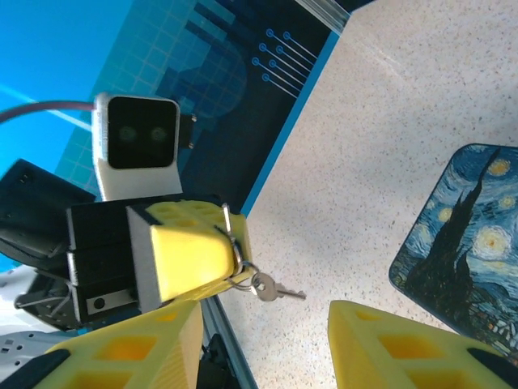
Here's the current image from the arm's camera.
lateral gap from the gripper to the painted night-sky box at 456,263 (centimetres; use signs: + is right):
13.4
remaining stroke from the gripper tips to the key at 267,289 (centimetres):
4.4
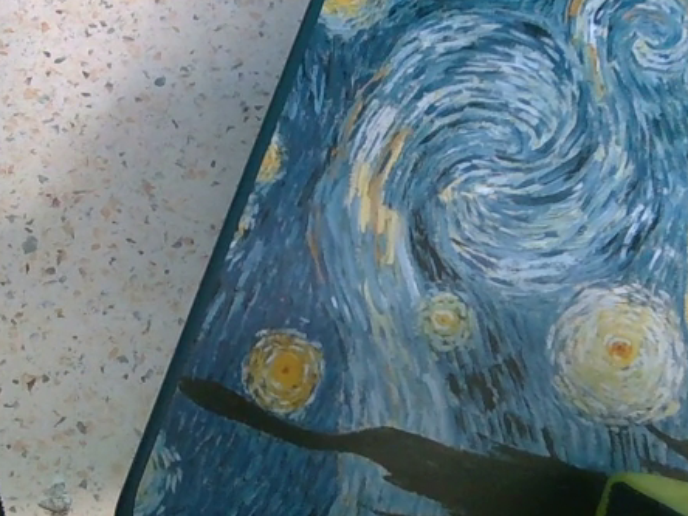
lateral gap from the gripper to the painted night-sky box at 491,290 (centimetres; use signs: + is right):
3.2
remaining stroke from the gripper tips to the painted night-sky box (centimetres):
2.0
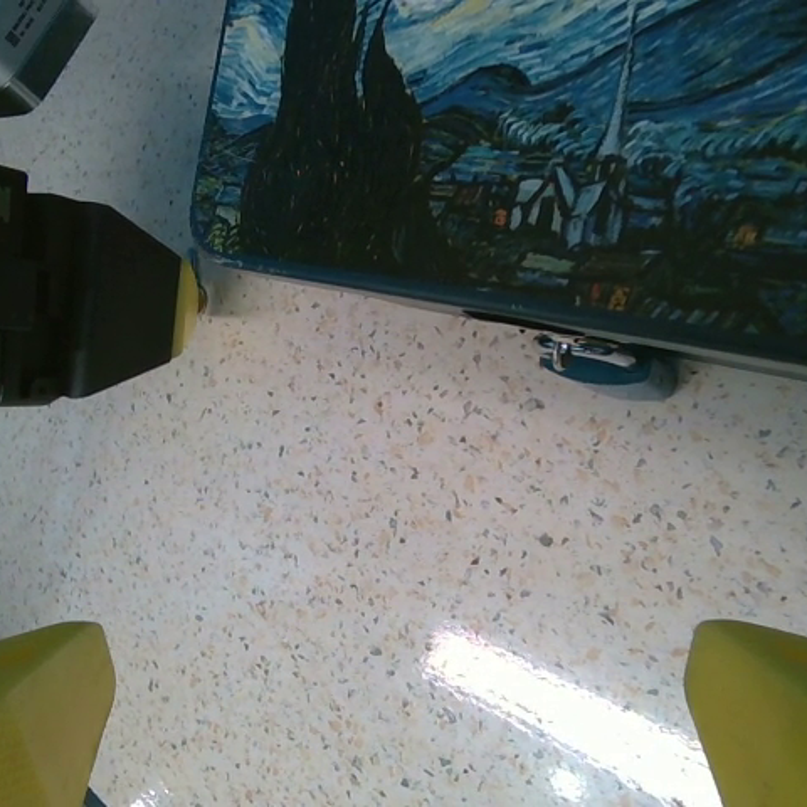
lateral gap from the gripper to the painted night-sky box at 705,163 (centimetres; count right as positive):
4.1
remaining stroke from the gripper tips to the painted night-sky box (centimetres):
2.4
